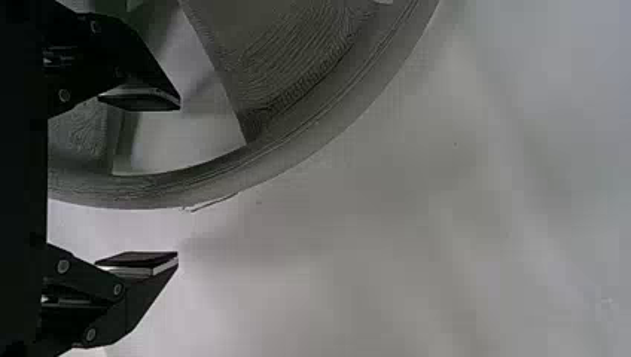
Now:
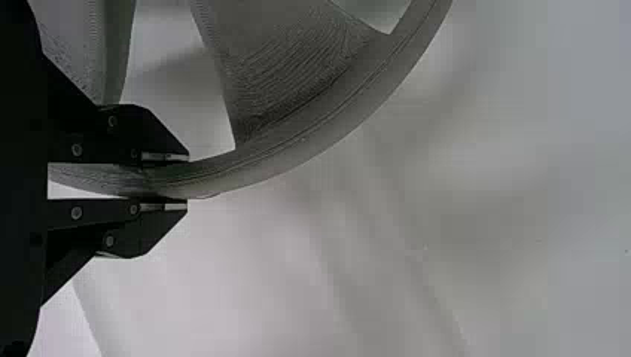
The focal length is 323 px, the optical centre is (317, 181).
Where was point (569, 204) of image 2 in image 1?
out of view
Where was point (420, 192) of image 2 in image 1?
[600, 216]
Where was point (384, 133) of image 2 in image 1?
[540, 125]
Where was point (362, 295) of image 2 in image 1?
out of view
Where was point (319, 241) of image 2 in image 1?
[440, 291]
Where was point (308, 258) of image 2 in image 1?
[425, 314]
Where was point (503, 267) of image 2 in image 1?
out of view
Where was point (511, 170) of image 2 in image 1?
out of view
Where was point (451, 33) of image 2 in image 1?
out of view
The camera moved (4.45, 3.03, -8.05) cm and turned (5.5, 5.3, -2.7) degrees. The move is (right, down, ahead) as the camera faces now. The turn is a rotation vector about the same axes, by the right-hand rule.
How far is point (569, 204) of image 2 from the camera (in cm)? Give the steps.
Match in image 1: out of view, so can't triangulate
Depth ≈ 24.1 cm
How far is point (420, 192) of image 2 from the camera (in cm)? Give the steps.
Match in image 1: (600, 216)
Lens distortion: small
With the camera's turn undone = (600, 216) rotated by (-5.5, -5.3, 2.7) degrees = (553, 256)
Disparity in x = 553 - 420 = 133 px
Pixels from centre = 553 - 317 = 236 px
Depth = (focal length · move right - pixels from centre · move ahead) / disparity = (323 · 4.45 - 236 · (-8.05)) / 133 = (1437.35 - (-1899.8)) / 133 = 3337.15 / 133 = 25.1 cm
